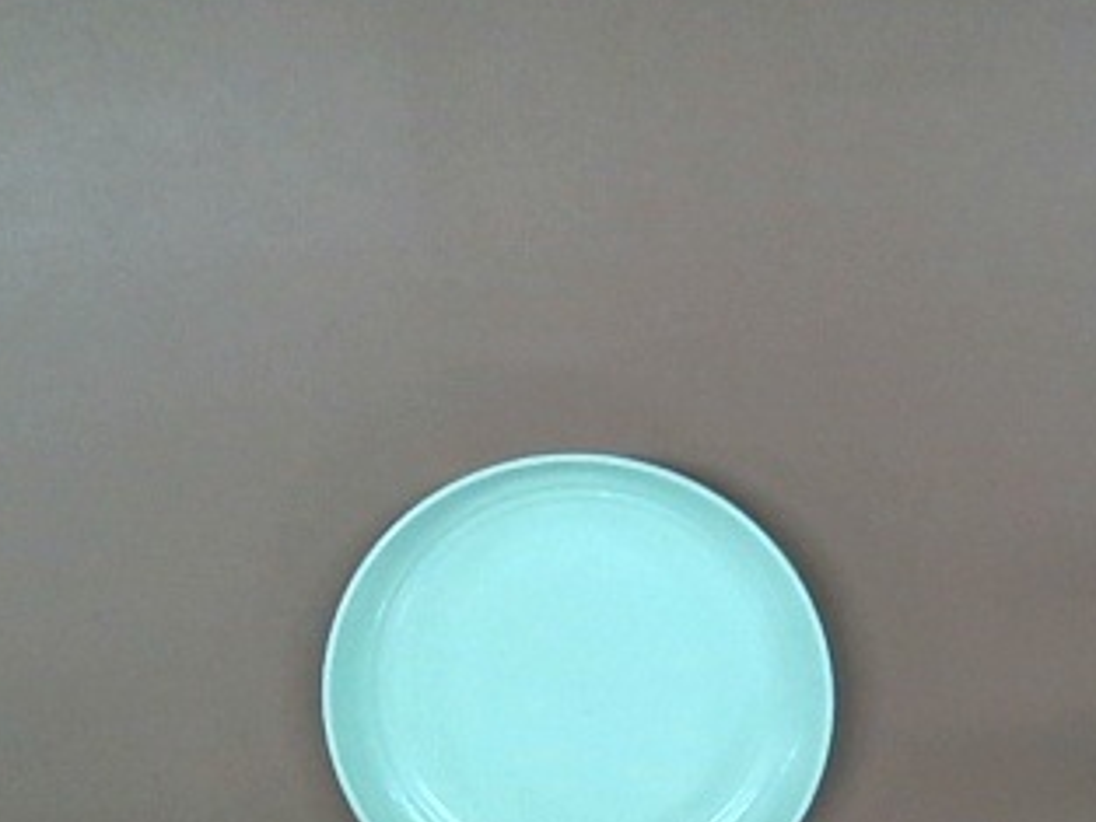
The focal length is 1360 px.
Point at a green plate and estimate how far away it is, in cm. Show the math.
Pixel: (576, 662)
Edge pixels: (323, 697), (831, 697)
Apparent size = 831 - 323 = 508 px
Real size: about 19.8 cm
Depth = focal length * real size / apparent size = 1360 * 19.8 / 508 = 53.0 cm
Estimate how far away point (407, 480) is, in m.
0.53
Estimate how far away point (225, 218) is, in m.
0.51
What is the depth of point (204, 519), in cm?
53.7
